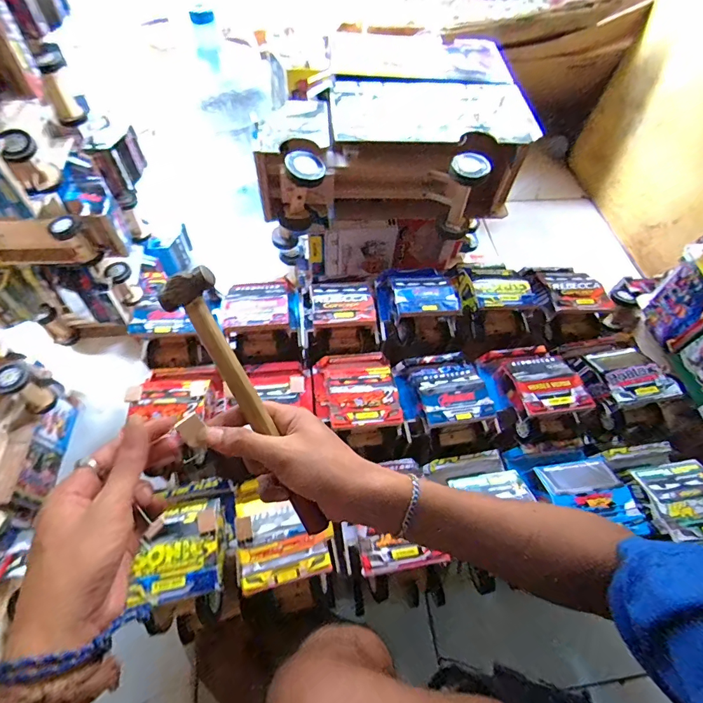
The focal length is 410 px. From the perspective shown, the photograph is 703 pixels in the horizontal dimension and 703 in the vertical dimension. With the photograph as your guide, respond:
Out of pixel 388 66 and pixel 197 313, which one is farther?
pixel 388 66

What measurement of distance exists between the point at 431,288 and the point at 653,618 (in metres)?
0.506

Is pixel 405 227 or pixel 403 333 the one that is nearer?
pixel 403 333

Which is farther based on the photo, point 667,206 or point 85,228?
point 667,206

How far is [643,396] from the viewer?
61.1cm

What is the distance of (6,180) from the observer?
0.554m

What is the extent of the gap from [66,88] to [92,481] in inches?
71.08

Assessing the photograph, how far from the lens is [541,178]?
4.187 feet

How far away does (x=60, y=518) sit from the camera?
27.3 cm

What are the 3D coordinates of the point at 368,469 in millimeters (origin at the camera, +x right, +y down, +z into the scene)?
(14, 92, 324)

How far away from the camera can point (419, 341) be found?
2.318ft

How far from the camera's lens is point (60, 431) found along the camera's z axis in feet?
2.703

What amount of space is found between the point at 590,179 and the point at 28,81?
136.9cm

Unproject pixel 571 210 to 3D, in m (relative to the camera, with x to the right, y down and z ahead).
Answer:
(0.670, -0.429, 1.260)

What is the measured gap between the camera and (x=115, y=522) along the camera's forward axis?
0.899 feet

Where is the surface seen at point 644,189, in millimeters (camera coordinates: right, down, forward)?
(759, -420, 1074)

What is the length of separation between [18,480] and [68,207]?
46.6 cm

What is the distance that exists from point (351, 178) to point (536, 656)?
2.870 feet

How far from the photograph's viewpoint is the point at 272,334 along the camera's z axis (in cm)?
67.7

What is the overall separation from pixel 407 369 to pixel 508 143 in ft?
1.318

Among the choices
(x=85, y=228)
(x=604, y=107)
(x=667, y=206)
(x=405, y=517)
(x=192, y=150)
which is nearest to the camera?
(x=405, y=517)

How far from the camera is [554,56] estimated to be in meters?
1.260

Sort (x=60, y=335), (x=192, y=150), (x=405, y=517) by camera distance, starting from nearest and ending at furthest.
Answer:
(x=405, y=517) → (x=60, y=335) → (x=192, y=150)
